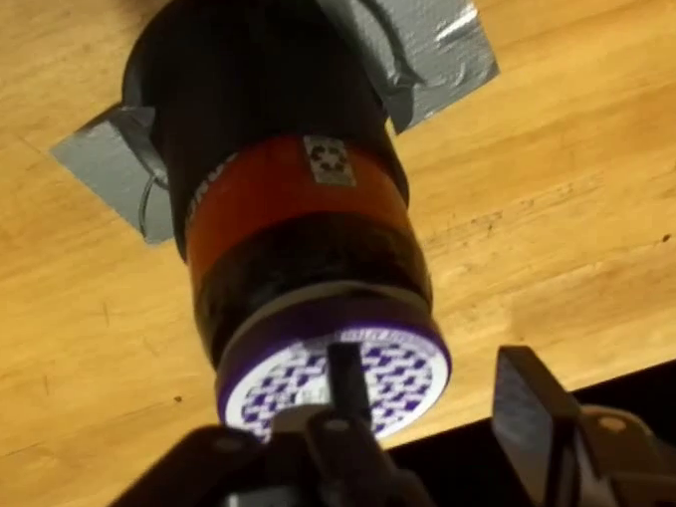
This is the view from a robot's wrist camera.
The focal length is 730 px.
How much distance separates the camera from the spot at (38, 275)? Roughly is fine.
33 cm.
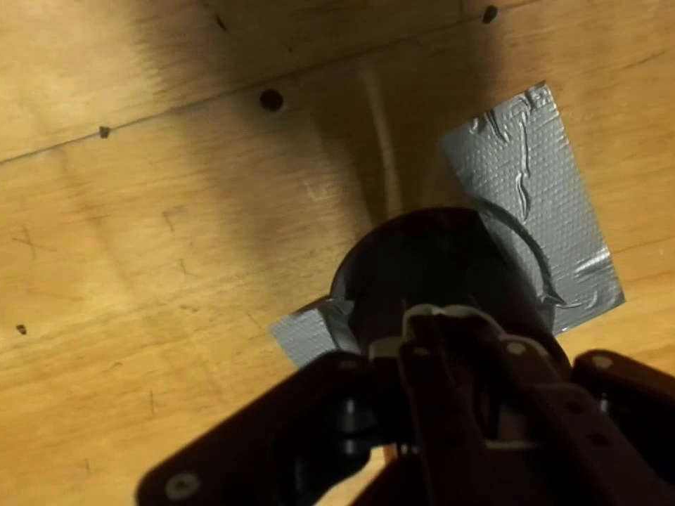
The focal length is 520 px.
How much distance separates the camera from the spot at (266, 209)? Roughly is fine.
23 cm.
